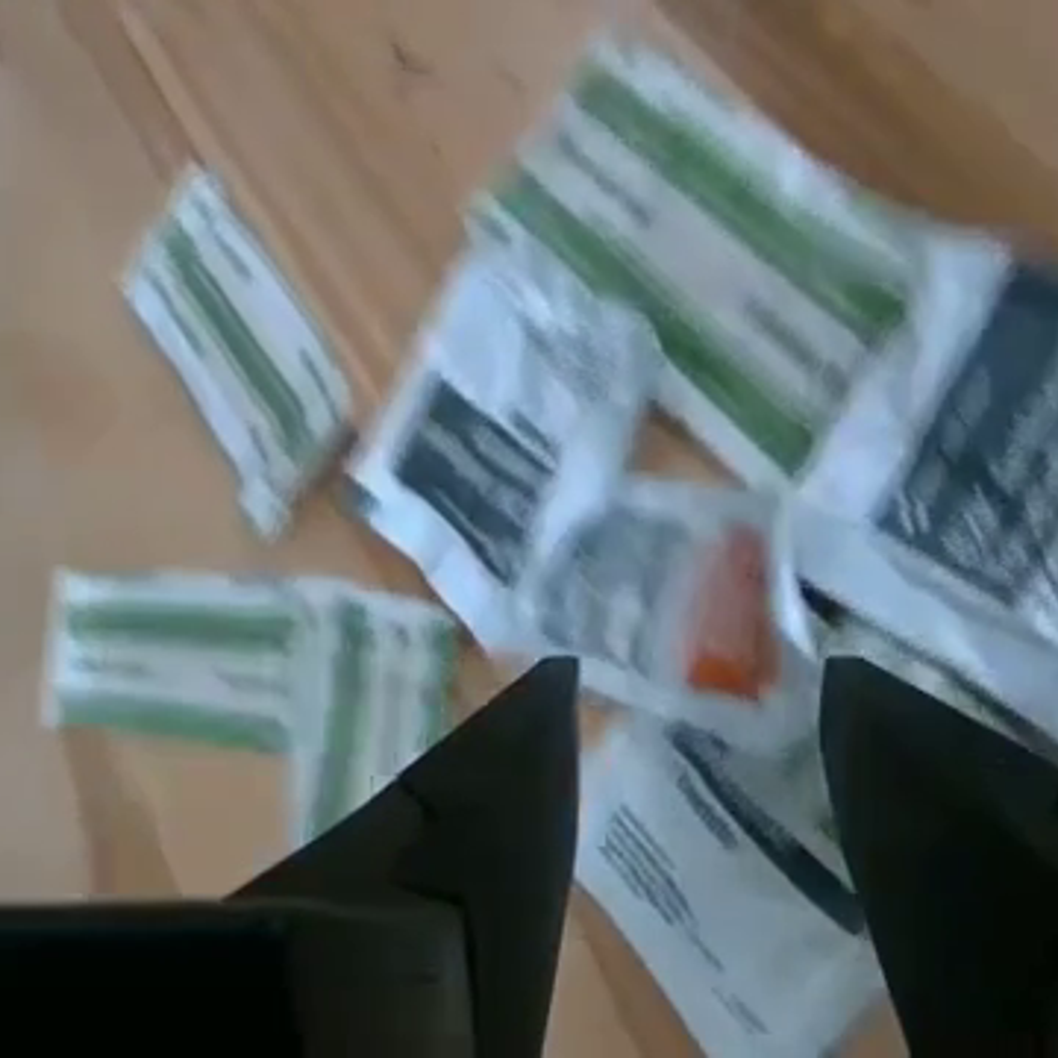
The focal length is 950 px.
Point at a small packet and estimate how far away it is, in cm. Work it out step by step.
Pixel: (659, 598)
Edge pixels: (648, 710), (731, 493)
Size in the image = √((731 - 648)² + (710 - 493)²) = 232 px
Physical size ≈ 3.3 cm
Distance from the camera = focal length × physical size / size in the image = 950 × 3.3 / 232 = 13.5 cm
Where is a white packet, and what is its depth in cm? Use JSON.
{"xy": [210, 295], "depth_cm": 20.3}
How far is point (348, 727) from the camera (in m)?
0.167
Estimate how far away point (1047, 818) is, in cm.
6.6
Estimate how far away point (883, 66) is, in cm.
12.8
